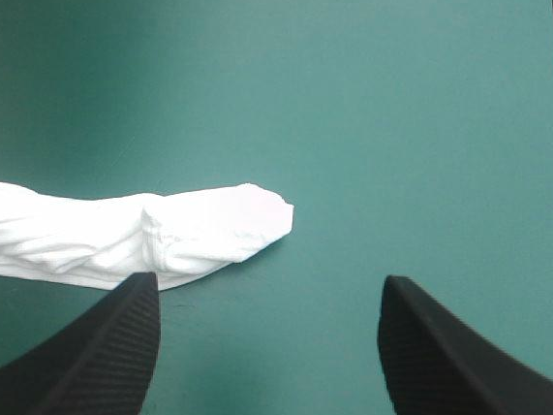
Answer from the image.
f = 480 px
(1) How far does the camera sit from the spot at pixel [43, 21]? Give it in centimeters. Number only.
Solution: 45.2
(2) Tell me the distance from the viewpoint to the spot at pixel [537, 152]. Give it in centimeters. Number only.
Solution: 46.4
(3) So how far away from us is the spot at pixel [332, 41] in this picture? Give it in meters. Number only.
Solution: 0.480
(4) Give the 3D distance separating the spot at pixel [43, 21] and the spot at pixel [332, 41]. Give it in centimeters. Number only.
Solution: 28.4
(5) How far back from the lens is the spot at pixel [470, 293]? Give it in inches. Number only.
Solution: 16.5
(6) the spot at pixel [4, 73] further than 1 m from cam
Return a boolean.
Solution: false
